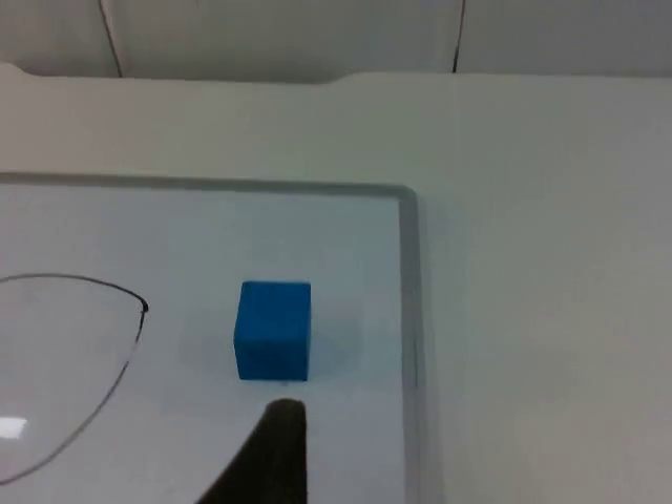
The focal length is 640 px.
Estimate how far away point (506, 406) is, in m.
0.448
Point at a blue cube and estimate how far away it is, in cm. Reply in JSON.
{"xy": [274, 329], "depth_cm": 42.3}
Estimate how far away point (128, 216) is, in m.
0.572
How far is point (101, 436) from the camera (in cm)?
43.0
